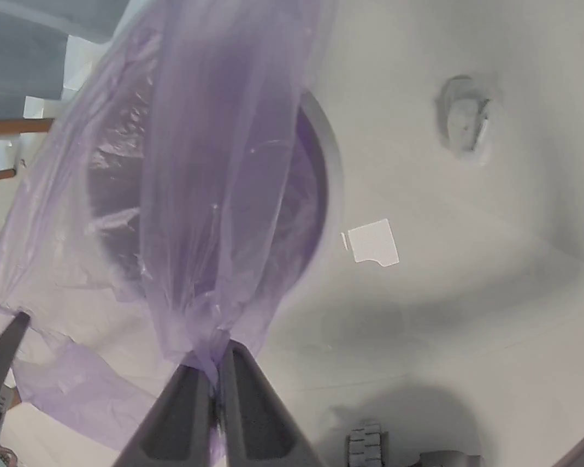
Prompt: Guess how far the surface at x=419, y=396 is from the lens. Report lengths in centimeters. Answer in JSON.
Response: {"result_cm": 49}

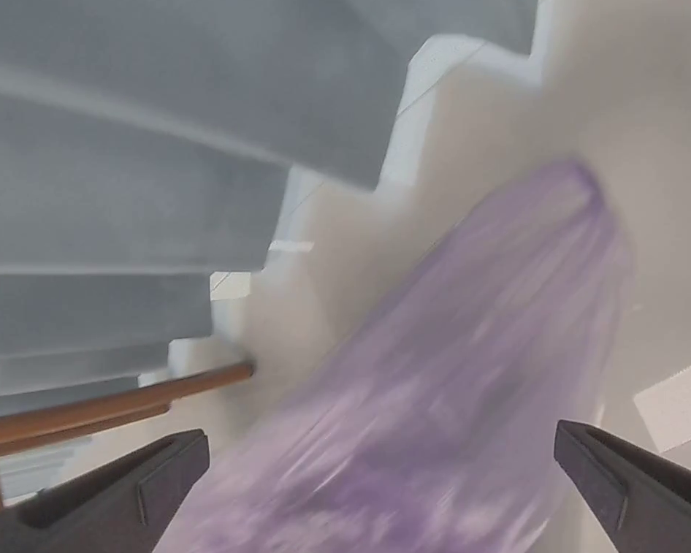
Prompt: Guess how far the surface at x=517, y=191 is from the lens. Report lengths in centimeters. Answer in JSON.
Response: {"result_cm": 33}

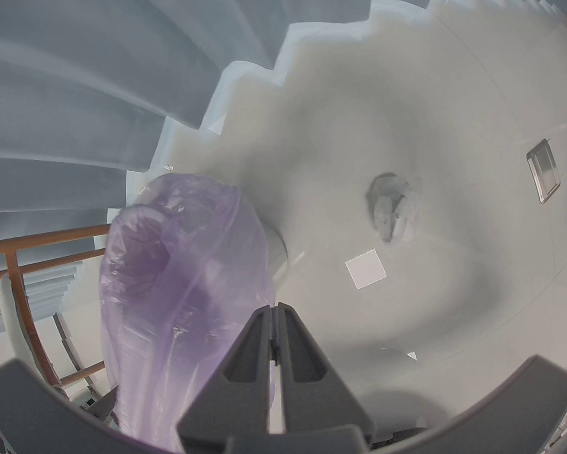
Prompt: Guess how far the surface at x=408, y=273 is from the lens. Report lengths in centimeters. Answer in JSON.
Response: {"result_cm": 31}

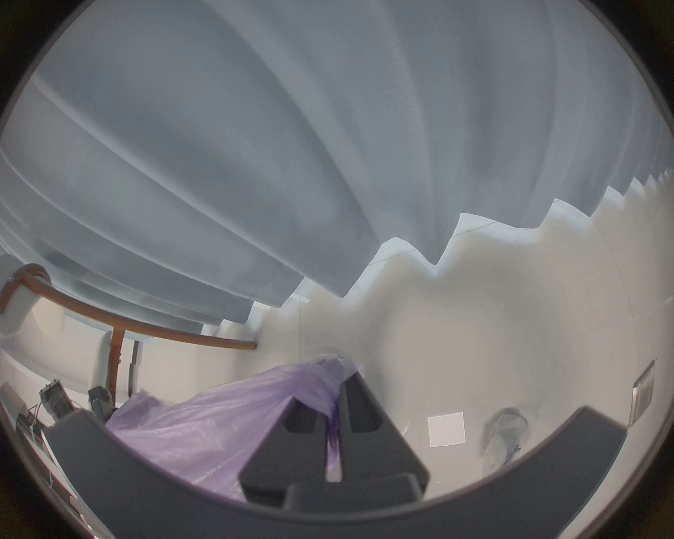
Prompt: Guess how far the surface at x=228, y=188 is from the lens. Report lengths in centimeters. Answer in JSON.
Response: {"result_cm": 16}

